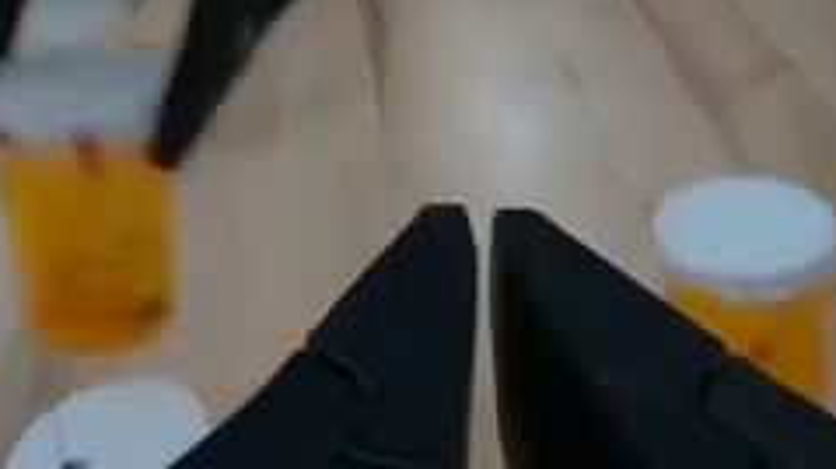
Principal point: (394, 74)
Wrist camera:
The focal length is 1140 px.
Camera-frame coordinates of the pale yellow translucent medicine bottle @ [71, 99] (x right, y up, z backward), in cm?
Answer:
(-7.2, -0.6, -25.4)
